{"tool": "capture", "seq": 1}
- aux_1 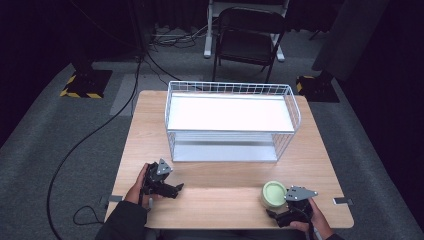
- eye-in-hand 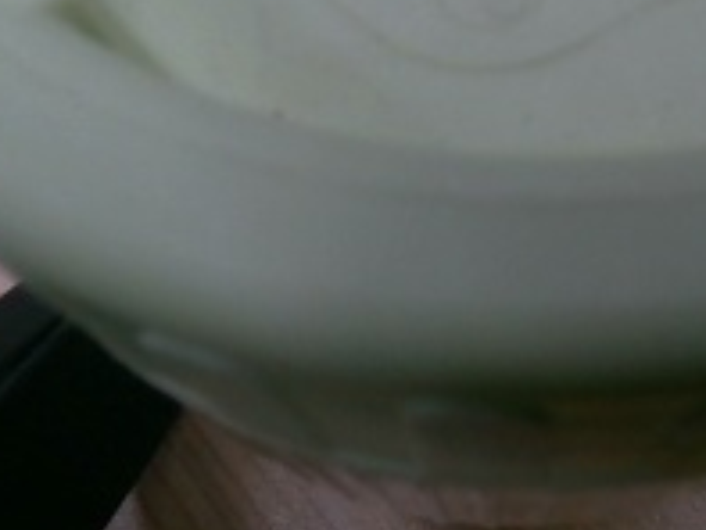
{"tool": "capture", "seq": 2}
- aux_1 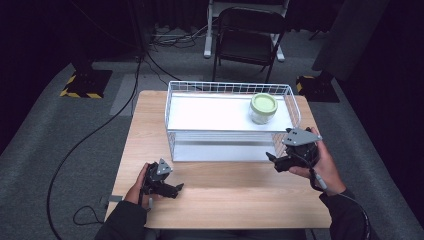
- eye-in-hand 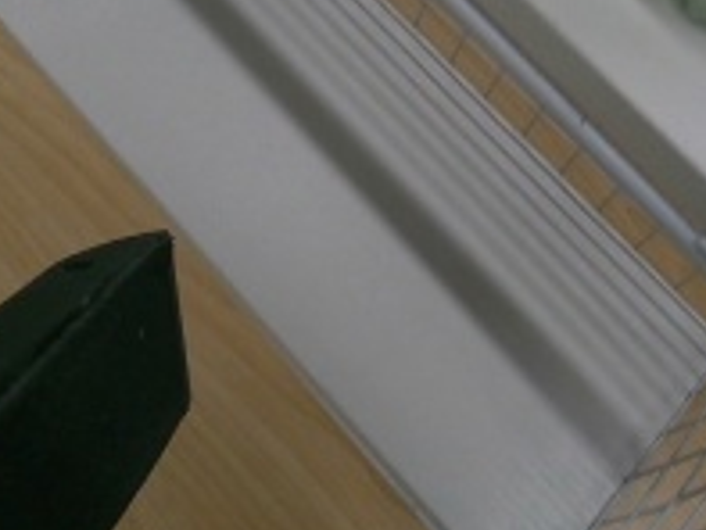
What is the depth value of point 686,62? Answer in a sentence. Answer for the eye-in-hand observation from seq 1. Measured from the camera, point 686,62 is 3.9 cm away.
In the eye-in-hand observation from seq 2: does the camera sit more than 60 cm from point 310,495 no
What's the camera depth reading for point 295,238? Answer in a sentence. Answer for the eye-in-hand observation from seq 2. Point 295,238 appears at a camera distance of 30.8 cm.
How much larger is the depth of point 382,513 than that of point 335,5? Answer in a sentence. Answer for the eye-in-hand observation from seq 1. From the camera, point 382,513 is more distant than point 335,5 by 4.9 cm.
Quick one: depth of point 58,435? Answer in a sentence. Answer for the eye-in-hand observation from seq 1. Along the camera's viewing axis, point 58,435 is 7.1 cm out.
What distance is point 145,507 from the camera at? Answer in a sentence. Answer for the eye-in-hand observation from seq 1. Relative to the camera, point 145,507 sits at a depth of 9.7 cm.
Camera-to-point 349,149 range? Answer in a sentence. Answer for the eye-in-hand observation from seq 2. Point 349,149 is at a depth of 33.2 cm.
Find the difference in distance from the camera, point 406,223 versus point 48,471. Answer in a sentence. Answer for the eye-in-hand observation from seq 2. The front-to-back separation from point 48,471 back to point 406,223 is 25.2 cm.
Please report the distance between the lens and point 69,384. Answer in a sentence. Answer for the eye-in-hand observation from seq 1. The distance from the camera to point 69,384 is 7.2 cm.
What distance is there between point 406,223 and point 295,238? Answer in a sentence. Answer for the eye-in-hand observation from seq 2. Point 295,238 lies at a distance from point 406,223 of about 4.6 cm.
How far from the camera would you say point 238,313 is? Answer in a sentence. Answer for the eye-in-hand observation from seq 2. The z-distance from the camera to point 238,313 is 30.7 cm.
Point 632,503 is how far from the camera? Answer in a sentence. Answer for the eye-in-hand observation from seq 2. The z-distance from the camera to point 632,503 is 28.6 cm.
